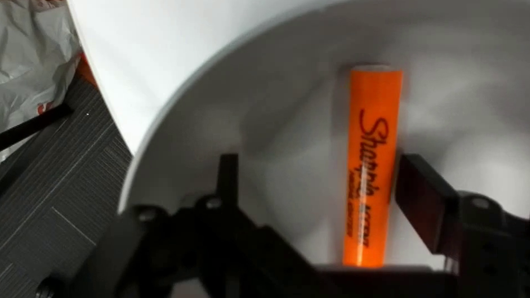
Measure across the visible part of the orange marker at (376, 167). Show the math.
True size ~ 1.8 cm
Endpoints: (347, 166), (394, 169)
Size in pixels = sqrt((394 - 347)**2 + (169 - 166)**2) = 47 px
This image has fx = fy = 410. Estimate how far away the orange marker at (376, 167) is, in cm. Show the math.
Depth = focal length * true size / size in pixels = 410 * 1.8 / 47 = 15.7 cm
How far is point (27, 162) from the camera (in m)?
1.030
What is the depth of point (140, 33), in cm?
17.5
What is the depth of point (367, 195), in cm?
16.6
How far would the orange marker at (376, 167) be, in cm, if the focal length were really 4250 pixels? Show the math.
Depth = focal length * true size / size in pixels = 4250 * 1.8 / 47 = 162.8 cm
